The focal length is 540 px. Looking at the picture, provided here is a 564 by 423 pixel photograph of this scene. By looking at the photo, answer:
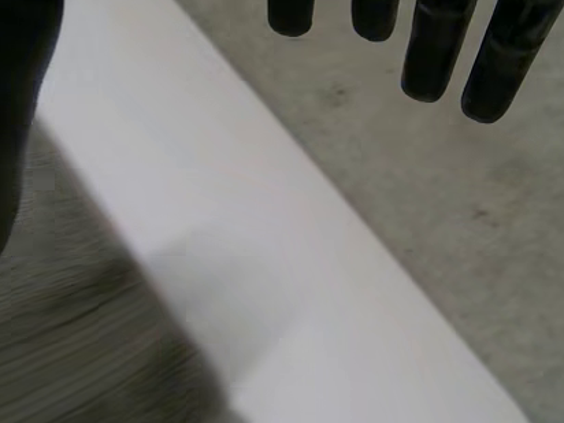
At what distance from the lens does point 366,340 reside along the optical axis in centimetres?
47.5

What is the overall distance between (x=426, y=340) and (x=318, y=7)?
37.5 centimetres

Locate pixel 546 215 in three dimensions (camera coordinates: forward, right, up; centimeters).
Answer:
(55.3, 26.9, -0.4)

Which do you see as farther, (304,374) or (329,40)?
(329,40)

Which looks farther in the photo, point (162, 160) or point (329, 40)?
point (329, 40)

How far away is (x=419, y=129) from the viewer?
0.585m

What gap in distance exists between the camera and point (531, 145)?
54.5 cm

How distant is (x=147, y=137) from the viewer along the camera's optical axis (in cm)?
43.3

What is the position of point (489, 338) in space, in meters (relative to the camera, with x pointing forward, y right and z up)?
(0.605, 0.233, -0.143)

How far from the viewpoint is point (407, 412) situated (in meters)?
0.441

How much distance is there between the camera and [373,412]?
0.410m

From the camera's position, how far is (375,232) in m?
0.629

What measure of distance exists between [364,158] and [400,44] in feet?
0.414

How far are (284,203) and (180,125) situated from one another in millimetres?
124

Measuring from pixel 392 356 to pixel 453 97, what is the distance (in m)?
0.272

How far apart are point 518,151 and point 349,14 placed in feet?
0.746

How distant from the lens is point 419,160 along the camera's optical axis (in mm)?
592

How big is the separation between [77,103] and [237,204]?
0.497ft

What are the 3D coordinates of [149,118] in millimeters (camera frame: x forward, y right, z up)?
(451, -110, 78)

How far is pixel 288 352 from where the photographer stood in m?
0.396

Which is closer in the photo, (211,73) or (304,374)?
(304,374)
